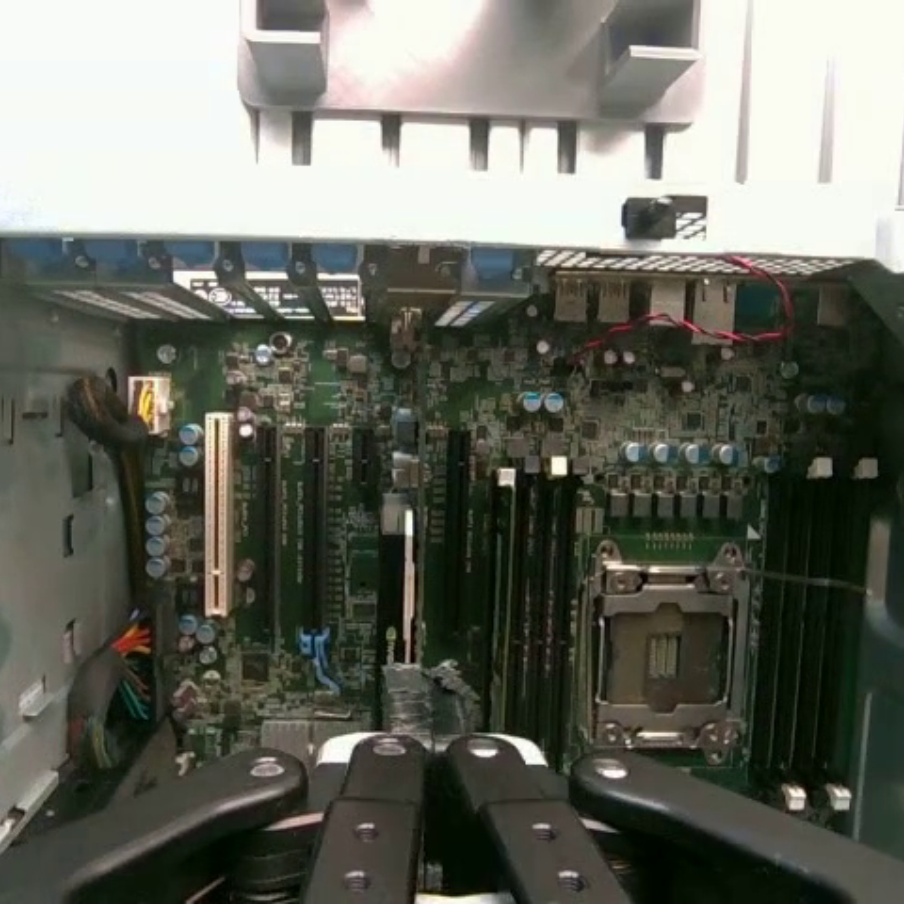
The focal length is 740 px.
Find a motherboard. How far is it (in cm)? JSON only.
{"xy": [513, 507], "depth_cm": 29.4}
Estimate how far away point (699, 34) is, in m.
0.28
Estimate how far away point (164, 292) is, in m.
0.23
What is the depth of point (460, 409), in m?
0.32
